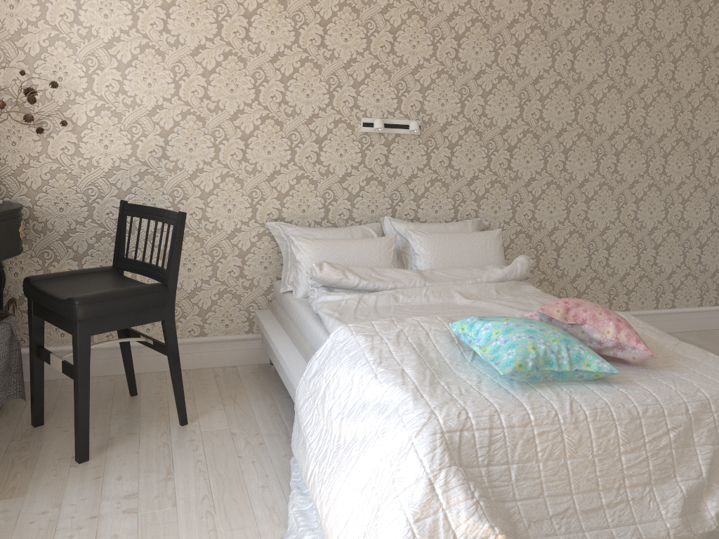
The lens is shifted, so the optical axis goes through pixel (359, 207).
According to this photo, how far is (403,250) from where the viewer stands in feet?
10.4

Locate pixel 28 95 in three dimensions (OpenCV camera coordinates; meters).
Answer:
(-1.34, -0.45, 2.50)

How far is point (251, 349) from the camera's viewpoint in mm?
3122

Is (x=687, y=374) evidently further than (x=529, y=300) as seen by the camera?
No

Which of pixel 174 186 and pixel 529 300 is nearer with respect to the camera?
pixel 529 300

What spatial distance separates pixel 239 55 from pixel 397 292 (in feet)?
4.42

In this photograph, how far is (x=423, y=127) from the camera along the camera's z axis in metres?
3.30

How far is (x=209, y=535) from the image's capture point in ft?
5.88

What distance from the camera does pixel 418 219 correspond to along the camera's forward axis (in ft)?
11.0

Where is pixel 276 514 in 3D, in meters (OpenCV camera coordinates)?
(-0.26, 0.95, 1.91)

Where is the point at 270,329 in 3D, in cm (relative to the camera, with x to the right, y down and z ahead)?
(-40, 56, 282)

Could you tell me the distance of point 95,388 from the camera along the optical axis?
2.76 meters

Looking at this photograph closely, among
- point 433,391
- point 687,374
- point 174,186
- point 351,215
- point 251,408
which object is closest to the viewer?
point 433,391

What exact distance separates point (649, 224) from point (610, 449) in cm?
263

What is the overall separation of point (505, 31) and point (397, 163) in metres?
0.95

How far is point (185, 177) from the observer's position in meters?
2.93

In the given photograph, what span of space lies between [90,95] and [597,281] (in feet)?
9.88

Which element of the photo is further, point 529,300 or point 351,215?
point 351,215

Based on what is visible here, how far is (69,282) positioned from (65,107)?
85cm

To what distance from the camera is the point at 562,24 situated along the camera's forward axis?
3.50 meters

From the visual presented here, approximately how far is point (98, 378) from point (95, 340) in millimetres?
174

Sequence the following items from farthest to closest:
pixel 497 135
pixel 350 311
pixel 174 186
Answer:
pixel 497 135, pixel 174 186, pixel 350 311

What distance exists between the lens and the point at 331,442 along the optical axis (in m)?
1.78
